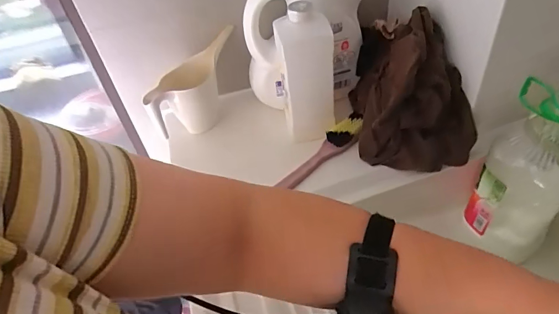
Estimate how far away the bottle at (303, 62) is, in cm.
59.9
